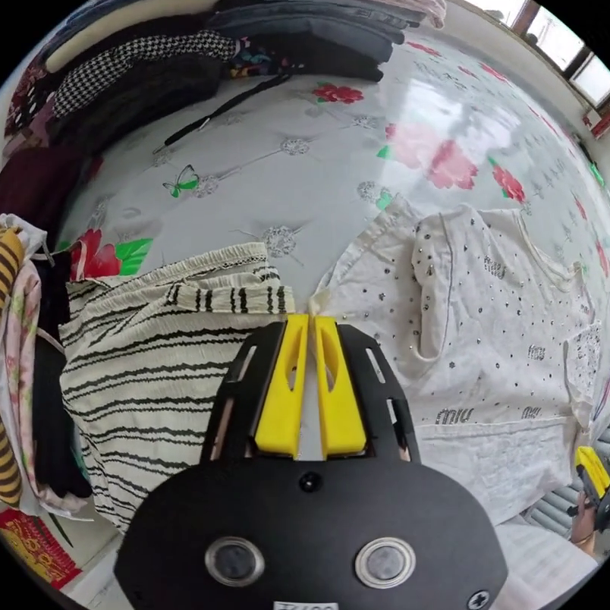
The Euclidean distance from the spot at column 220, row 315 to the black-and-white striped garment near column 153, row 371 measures nine centimetres.
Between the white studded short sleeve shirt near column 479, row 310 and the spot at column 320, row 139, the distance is twenty-seven centimetres.
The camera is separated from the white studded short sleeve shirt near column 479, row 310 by eighteen centimetres.
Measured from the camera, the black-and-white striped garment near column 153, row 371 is sixteen centimetres away.
